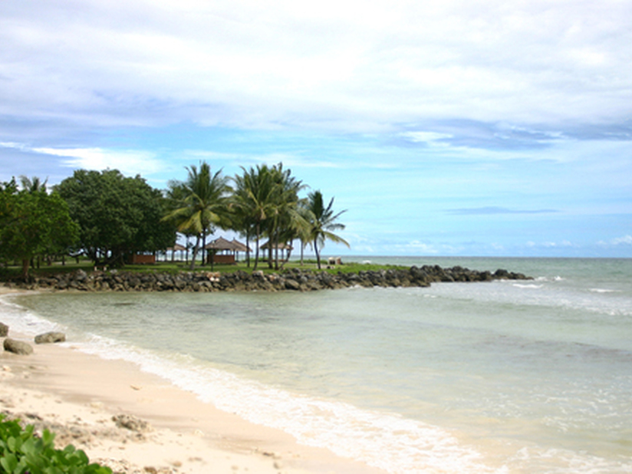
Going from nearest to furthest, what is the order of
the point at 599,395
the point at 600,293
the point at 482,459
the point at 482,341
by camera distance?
1. the point at 482,459
2. the point at 599,395
3. the point at 482,341
4. the point at 600,293

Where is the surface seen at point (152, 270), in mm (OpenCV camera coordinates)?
(-10245, 2092, 32432)

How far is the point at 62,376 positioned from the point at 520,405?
5.52m

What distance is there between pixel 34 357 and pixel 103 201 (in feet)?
82.2

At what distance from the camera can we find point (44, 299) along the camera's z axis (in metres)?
19.5

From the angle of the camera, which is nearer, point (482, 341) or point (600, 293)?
point (482, 341)

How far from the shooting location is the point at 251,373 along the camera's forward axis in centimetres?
726

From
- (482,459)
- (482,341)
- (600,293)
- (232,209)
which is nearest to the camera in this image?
(482,459)

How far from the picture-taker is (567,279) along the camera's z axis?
129 feet

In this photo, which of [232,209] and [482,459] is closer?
[482,459]

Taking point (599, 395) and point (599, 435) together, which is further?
point (599, 395)

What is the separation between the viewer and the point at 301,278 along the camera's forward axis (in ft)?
92.9

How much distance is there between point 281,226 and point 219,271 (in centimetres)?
538

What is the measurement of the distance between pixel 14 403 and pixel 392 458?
11.5 ft

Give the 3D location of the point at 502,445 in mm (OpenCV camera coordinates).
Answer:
(1673, 1866, 4548)

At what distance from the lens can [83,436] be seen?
4.01 metres

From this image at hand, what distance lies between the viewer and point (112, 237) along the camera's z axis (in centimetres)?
3024

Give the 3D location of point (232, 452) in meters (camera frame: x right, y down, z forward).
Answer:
(-0.67, 1.71, 4.10)

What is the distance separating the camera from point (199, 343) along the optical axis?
31.9ft

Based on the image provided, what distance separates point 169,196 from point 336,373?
114 ft

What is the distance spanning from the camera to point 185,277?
27.5m

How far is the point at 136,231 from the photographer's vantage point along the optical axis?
101 ft

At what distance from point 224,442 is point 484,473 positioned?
2113 millimetres
